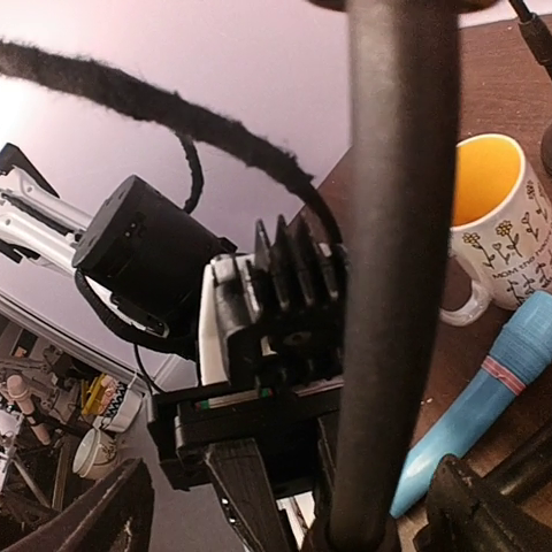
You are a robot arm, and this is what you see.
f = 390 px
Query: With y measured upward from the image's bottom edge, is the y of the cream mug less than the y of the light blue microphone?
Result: no
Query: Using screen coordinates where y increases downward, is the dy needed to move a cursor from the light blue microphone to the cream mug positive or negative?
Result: negative
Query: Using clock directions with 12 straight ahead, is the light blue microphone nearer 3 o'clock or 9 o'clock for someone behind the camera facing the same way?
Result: 3 o'clock
